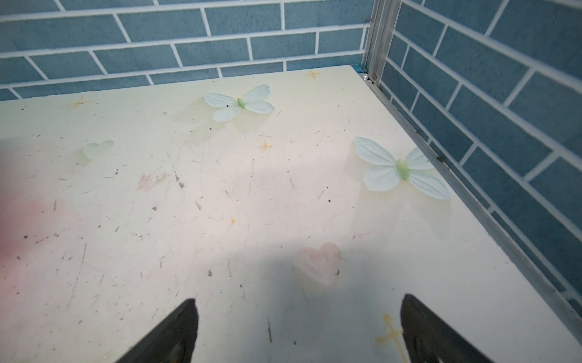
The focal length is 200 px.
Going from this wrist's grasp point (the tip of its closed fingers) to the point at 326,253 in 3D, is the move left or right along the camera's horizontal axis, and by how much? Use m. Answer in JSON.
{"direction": "right", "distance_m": 0.030}

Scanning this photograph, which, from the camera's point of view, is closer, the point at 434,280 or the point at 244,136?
the point at 434,280

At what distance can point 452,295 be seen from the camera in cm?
15.3

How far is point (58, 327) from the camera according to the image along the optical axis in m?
0.14

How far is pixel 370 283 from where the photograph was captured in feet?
0.52

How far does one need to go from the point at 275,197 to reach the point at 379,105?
8.67 inches

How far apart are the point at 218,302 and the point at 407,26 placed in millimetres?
446

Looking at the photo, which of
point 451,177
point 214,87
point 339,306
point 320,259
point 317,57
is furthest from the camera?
point 317,57

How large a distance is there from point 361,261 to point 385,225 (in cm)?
4.3

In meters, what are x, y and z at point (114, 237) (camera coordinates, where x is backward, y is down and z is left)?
(-0.183, 0.046, 0.161)

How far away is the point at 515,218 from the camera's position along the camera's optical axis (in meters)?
0.22

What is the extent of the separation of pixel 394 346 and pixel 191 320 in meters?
0.13

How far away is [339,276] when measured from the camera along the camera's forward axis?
162 mm

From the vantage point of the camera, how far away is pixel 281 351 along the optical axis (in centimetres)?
13.4

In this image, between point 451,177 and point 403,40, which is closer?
point 451,177

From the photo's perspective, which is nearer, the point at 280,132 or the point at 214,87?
the point at 280,132

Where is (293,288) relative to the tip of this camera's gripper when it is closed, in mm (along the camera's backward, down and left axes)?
(-63, 25, -2)

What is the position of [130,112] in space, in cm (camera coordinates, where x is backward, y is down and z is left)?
(-30.3, -9.9, 24.0)

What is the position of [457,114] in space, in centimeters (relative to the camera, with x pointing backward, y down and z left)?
(-27.2, -8.6, -22.1)

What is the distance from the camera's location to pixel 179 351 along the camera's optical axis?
76mm

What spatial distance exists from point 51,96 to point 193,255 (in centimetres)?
39.5

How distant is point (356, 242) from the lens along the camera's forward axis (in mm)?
179

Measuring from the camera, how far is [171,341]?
2.67 inches

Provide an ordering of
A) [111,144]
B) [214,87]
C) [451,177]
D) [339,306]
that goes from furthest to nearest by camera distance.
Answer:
[214,87] → [451,177] → [111,144] → [339,306]

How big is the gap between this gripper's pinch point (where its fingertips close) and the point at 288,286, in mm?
68

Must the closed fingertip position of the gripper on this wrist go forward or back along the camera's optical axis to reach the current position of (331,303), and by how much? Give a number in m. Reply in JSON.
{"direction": "forward", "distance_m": 0.056}

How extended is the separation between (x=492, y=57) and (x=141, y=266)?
0.40m
